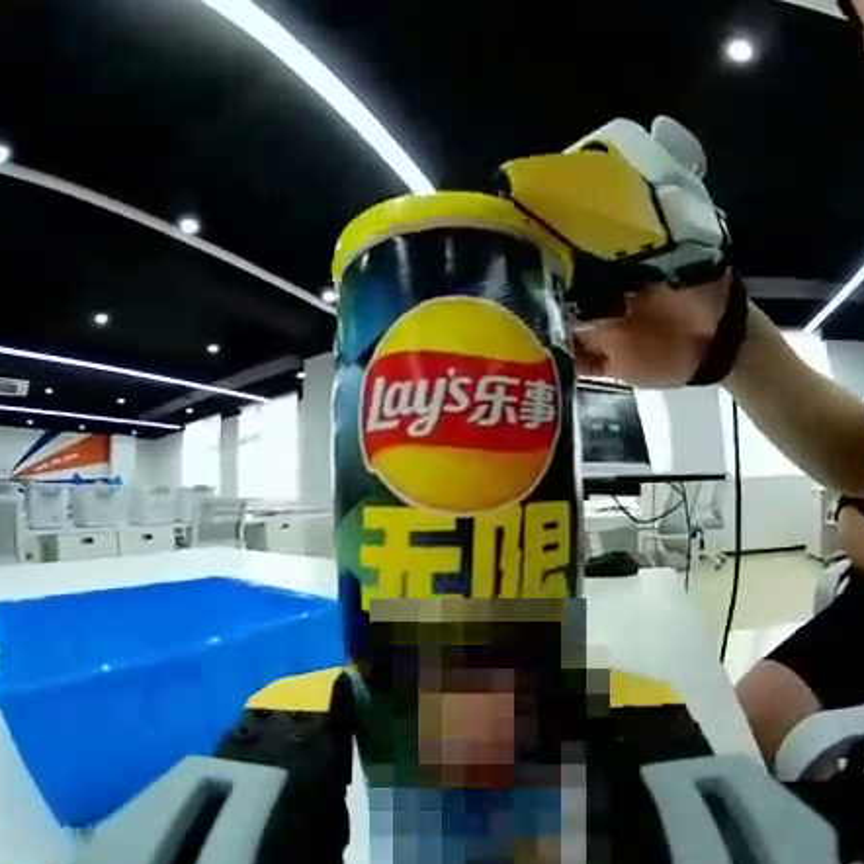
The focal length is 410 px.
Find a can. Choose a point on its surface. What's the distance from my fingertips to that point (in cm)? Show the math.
Where the fingertips would meet: at (456, 634), depth ≈ 12.4 cm
Can: at (458, 483), depth ≈ 8.3 cm
Ahead = object depth - fingertip depth = 8.3 - 12.4 = -4.1 cm
Right of the fingertips ≈ 0.1 cm
Down from the fingertips ≈ -4.9 cm
Distance = √(ahead² + right² + down²) = √((-4.1)² + 0.1² + (-4.9)²) = 6.4 cm
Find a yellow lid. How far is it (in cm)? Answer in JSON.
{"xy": [440, 210], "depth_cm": 8.3}
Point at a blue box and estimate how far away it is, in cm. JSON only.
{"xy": [167, 669], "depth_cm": 13.0}
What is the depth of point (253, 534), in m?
2.642
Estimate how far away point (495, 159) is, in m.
1.997
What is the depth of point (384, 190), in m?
2.262
